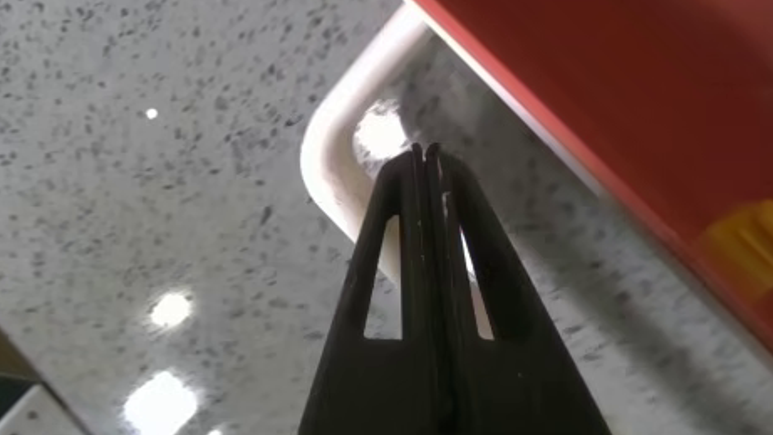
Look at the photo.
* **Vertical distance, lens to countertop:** 14.8 cm
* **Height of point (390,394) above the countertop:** 8.9 cm
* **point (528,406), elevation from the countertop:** 8.6 cm
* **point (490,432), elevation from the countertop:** 9.2 cm
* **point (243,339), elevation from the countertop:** 0.0 cm
